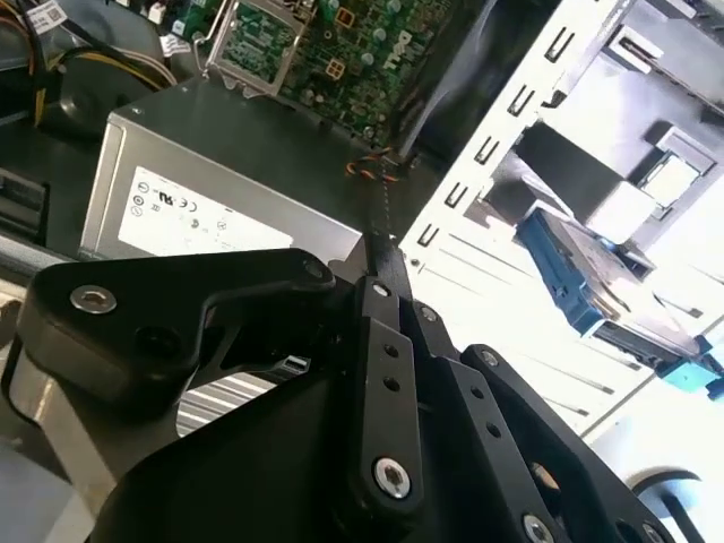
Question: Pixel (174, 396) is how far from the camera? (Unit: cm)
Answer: Roughly 6.9 centimeters.

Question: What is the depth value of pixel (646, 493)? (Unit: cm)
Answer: Roughly 193.8 centimeters.

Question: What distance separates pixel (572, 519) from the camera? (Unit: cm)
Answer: Maybe 7.9 centimeters.

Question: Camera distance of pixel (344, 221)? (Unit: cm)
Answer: About 21.9 centimeters from the camera.

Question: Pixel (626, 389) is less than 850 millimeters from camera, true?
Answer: Yes

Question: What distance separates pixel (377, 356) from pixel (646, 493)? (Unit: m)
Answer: Roughly 2.430 meters.

